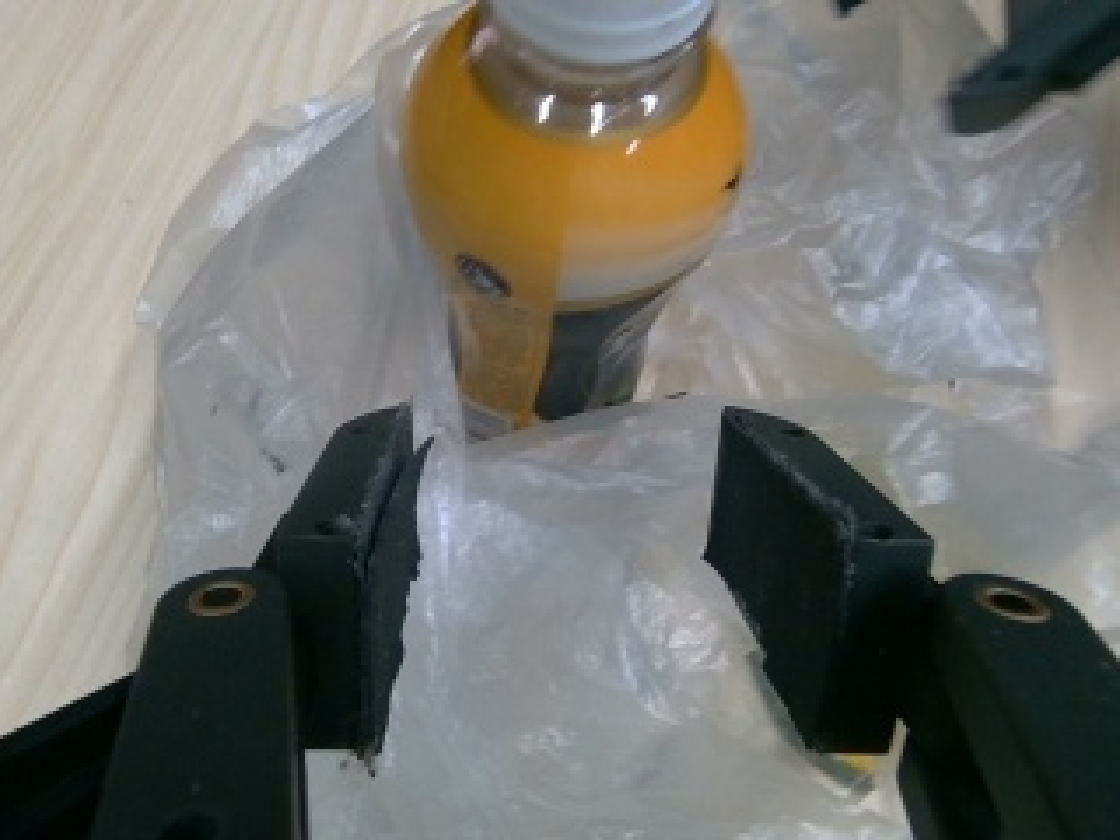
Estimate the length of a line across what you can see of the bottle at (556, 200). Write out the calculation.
Physical size ≈ 5.4 cm
Edges: (425, 234), (748, 152)
Apparent size = √((748 - 425)² + (234 - 152)²) = 333 px
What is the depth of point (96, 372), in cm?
24.4
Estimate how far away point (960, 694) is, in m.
0.06
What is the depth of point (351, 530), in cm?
7.4
